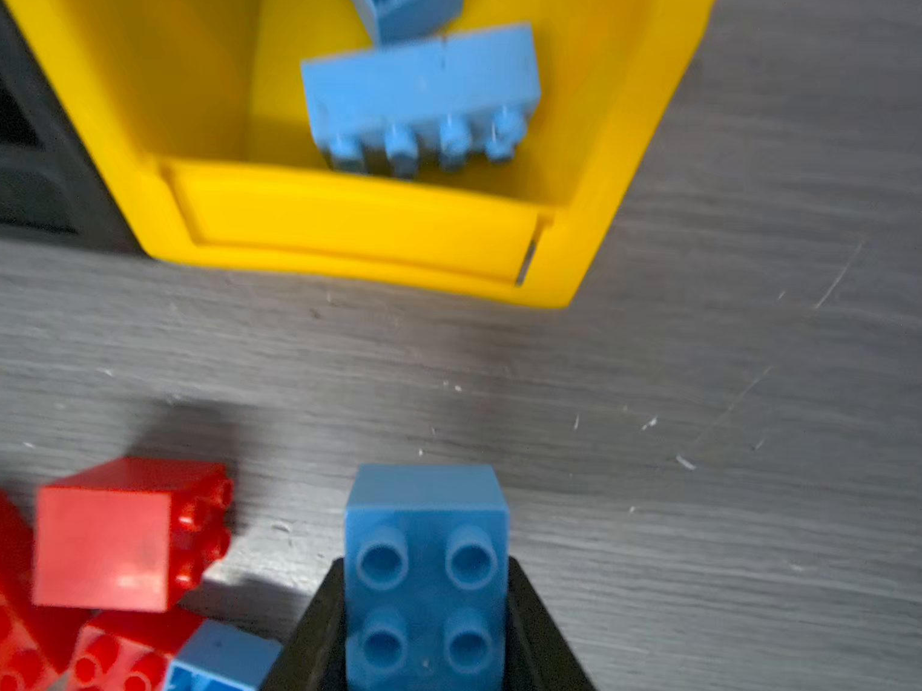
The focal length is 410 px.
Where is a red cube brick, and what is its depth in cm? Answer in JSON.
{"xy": [131, 531], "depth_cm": 11.4}
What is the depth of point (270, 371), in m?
0.144
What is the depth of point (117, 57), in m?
0.085
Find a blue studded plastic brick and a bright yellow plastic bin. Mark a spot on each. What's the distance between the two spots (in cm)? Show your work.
Blue studded plastic brick: pixel (425, 559), depth ≈ 7.6 cm
Bright yellow plastic bin: pixel (171, 60), depth ≈ 10.1 cm
Offset across the image ≈ 12.1 cm
Depth offset = 10.1 - 7.6 = 2.5 cm
Distance = √(offset across the image² + depth offset²) = √(12.1² + 2.5²) = 12.4 cm
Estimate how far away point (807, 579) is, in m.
0.139
